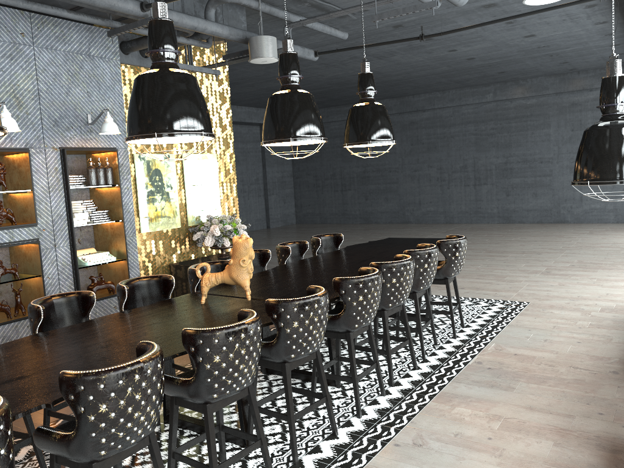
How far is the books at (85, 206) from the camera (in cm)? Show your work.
Edges: (71, 205), (96, 207)
True size ~ 30.0 cm
Apparent size = sqrt((96 - 71)**2 + (207 - 205)**2) = 25 px
Focal length ~ 540 px
Distance from the camera = focal length * true size / apparent size = 540 * 30.0 / 25 = 648.0 cm
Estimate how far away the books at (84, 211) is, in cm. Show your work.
Edges: (72, 211), (96, 210)
True size ~ 29.2 cm
Apparent size = sqrt((96 - 72)**2 + (211 - 210)**2) = 24 px
Distance from the camera = focal length * true size / apparent size = 540 * 29.2 / 24 = 657.0 cm
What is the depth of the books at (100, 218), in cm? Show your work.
Edges: (90, 218), (110, 218)
True size ~ 25.3 cm
Apparent size = 110 - 90 = 20 px
Distance from the camera = focal length * true size / apparent size = 540 * 25.3 / 20 = 683.1 cm
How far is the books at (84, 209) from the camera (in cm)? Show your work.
Edges: (72, 209), (97, 207)
True size ~ 30.0 cm
Apparent size = sqrt((97 - 72)**2 + (209 - 207)**2) = 25 px
Distance from the camera = focal length * true size / apparent size = 540 * 30.0 / 25 = 648.0 cm
